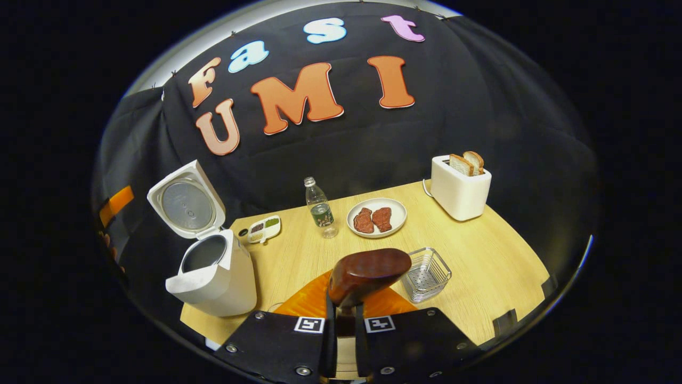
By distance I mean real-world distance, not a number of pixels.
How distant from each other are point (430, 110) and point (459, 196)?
47.0cm

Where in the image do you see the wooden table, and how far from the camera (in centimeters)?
(479, 250), 32.3 centimeters

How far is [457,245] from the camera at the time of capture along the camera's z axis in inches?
14.66

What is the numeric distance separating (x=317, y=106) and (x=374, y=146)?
31.1 cm

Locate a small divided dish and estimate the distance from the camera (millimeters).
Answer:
[265, 228], 673 millimeters

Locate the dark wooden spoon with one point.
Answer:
[367, 273]

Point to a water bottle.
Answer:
[319, 207]

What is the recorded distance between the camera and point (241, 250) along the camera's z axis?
0.419 meters

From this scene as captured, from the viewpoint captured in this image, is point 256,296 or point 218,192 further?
point 218,192

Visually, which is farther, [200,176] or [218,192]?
[218,192]

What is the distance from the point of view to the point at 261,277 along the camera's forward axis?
43.5 cm

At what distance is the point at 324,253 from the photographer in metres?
0.493

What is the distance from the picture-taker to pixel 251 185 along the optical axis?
2.755 feet

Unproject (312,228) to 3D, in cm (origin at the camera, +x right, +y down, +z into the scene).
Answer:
(-11.1, 14.1, 62.4)

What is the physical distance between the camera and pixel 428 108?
588 millimetres

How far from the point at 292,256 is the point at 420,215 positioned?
455mm

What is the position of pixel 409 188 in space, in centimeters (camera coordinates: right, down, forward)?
(30.0, -3.4, 71.3)

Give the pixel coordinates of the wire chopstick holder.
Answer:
[427, 274]

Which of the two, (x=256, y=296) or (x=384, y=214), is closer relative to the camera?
(x=256, y=296)

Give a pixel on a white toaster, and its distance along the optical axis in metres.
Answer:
(459, 186), 0.389 metres

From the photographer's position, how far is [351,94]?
22.70 inches

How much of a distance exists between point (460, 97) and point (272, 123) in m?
0.891

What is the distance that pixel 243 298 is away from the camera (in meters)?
0.278
